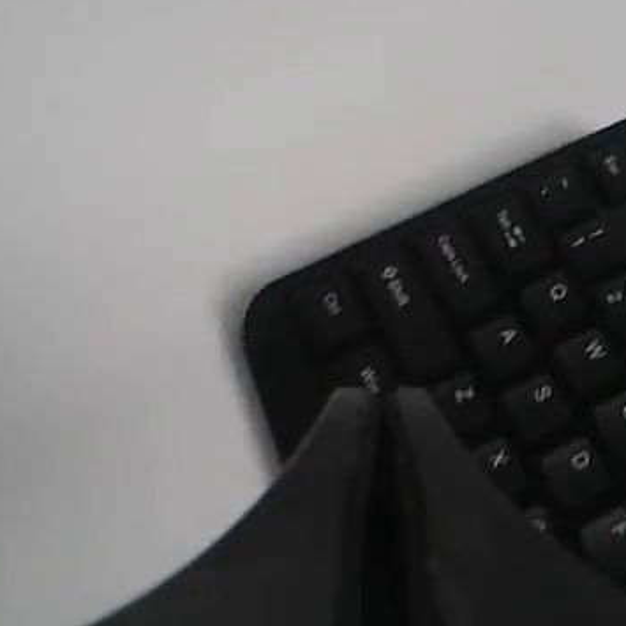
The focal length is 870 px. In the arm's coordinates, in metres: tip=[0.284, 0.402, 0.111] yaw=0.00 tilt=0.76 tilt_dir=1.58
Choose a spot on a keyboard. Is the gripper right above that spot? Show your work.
Keyboard: pixel (600, 346)
Going straight down, the gripper lands at: (368, 560)
Offset right in the picture ≈ 0.063 m
Offset up in the picture ≈ 0.055 m
Picture right, in the arm's axes = (cos(yaw), sin(yaw)) = (cos(0.00), sin(0.00)) = (1.000, 0.000)
Picture up, in the arm's axes = (-sin(yaw), cos(yaw)) = (0.000, 1.000)
Move = offset right · picture right + offset up · picture up = 0.063 · (1.000, 0.000) + 0.055 · (0.000, 1.000) = (0.063, 0.055) m
New position = tip + move = (0.284, 0.402) + (0.063, 0.055) = (0.347, 0.457) m
Distance to move = √(0.063² + 0.055²) = 0.084 m
Lined up (within 0.02 m)? 0.084 ≥ 0.02, so no
